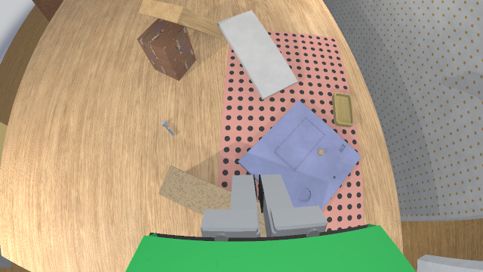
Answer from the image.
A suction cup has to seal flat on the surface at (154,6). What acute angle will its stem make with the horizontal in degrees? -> 52
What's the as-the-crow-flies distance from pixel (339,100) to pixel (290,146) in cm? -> 15.1
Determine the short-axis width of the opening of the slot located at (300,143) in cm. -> 4.9
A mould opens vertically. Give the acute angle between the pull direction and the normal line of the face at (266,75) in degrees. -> 17
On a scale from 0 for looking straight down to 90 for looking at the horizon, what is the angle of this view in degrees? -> 19
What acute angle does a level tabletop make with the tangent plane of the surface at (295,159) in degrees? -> 0
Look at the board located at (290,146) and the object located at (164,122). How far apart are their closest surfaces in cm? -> 12.8
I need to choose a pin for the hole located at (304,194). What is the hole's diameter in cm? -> 2.4
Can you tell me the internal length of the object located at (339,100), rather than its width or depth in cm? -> 6.3
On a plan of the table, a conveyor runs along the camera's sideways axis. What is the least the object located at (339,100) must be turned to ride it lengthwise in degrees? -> 84
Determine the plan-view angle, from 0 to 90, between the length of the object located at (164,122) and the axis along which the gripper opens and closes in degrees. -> 47
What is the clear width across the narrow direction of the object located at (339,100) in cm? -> 3.3
